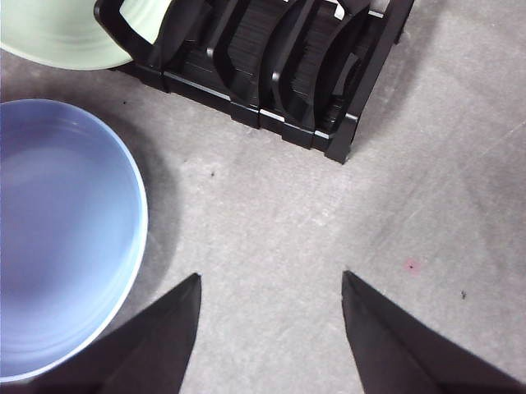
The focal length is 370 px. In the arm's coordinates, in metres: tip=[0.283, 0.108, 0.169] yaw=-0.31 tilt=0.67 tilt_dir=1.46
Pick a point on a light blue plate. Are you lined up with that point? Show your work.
Light blue plate: at (74, 215)
Going straight down, the gripper lands at: (300, 294)
Offset right in the picture ≈ -0.173 m
Offset up in the picture ≈ 0.058 m
Picture right, in the arm's axes = (cos(yaw), sin(yaw)) = (cos(-0.31), sin(-0.31)) = (0.952, -0.305)
Picture up, in the arm's axes = (-sin(yaw), cos(yaw)) = (0.305, 0.952)
Move = offset right · picture right + offset up · picture up = -0.173 · (0.952, -0.305) + 0.058 · (0.305, 0.952) = (-0.147, 0.108) m
Target = tip + move = (0.283, 0.108) + (-0.147, 0.108) = (0.136, 0.216) m
Length of the move = √((-0.147)² + 0.108²) = 0.182 m
Lined up (within 0.02 m)? 0.182 ≥ 0.02, so no
